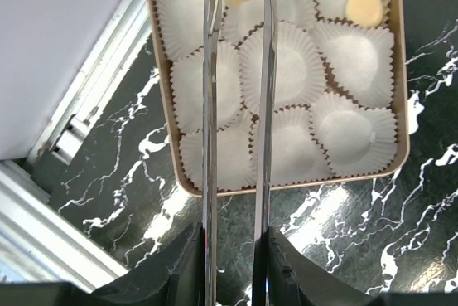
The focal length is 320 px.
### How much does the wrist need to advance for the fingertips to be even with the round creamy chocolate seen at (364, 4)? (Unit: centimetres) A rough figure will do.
18 cm

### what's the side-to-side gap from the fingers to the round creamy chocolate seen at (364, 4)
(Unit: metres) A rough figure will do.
Right: 0.10 m

